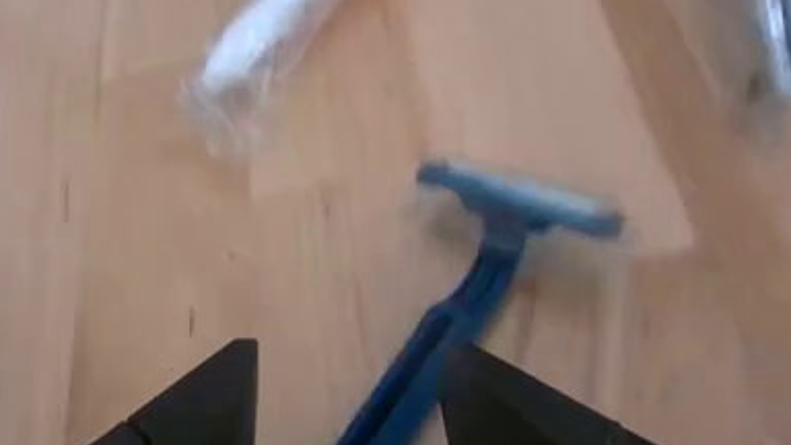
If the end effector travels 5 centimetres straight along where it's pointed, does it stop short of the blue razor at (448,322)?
No.
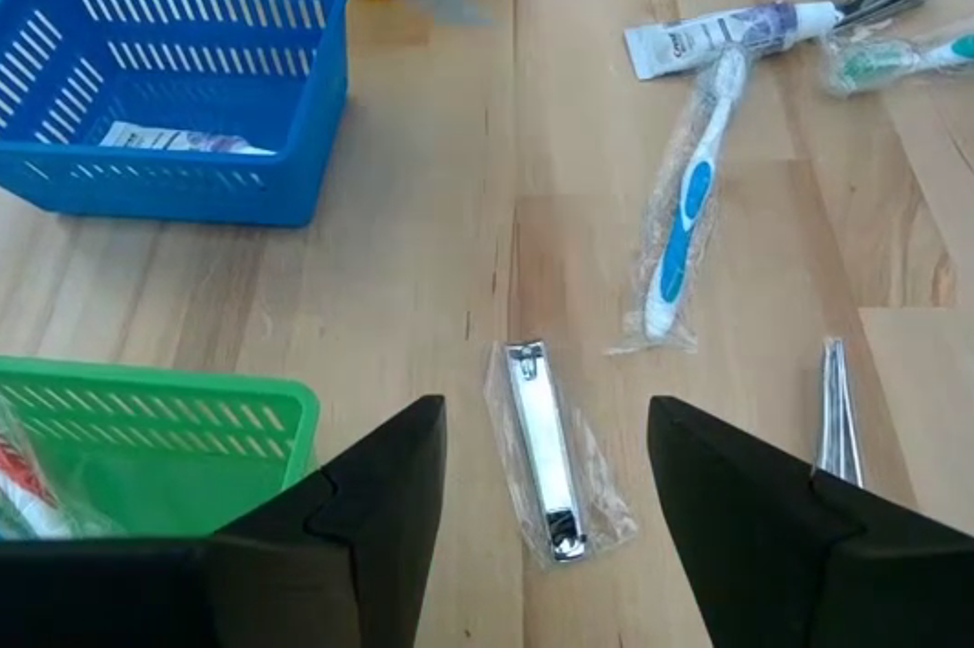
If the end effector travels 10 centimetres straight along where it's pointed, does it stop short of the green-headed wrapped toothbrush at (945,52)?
Yes.
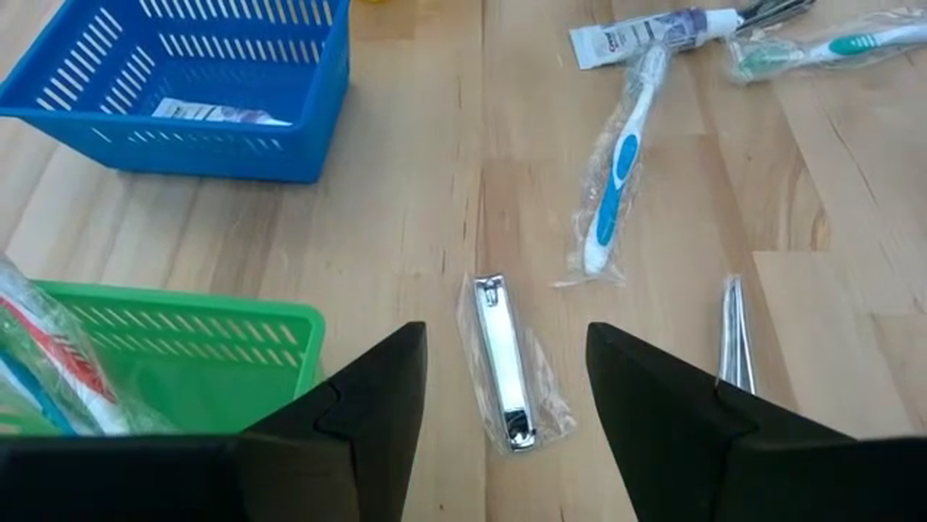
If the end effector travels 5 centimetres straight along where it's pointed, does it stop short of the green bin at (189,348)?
Yes.
